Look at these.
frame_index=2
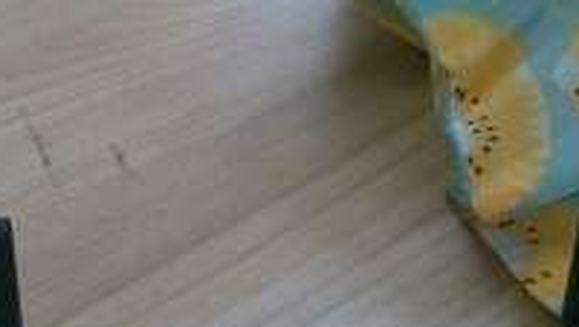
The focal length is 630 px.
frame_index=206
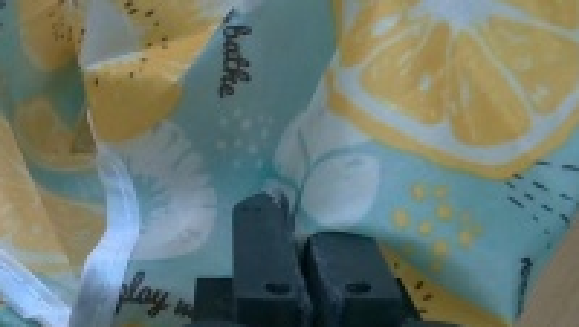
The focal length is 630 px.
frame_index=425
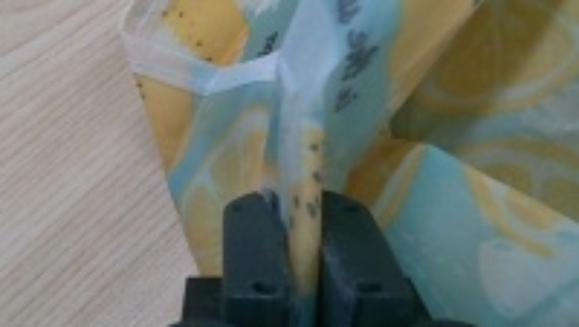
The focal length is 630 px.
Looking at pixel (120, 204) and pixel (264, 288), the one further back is pixel (120, 204).
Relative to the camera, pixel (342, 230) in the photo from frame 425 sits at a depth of 3.6 inches.
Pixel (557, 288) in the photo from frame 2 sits 6.3 inches from the camera.
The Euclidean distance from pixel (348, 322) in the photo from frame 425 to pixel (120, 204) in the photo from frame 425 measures 3.2 inches.
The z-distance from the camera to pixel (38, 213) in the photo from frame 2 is 7.0 inches.
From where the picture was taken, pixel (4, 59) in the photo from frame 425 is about 6.5 inches away.
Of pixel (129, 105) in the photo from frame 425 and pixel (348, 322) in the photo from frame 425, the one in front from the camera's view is pixel (348, 322) in the photo from frame 425.
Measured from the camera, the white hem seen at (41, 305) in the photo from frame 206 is 5.5 inches away.
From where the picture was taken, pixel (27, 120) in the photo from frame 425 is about 6.2 inches away.
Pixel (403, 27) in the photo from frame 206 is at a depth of 3.8 inches.
